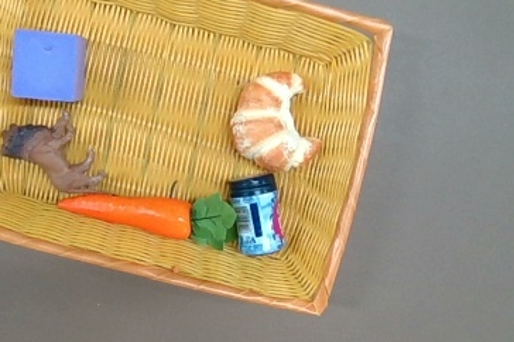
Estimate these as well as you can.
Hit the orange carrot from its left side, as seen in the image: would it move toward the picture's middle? yes
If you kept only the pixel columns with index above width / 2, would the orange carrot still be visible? no
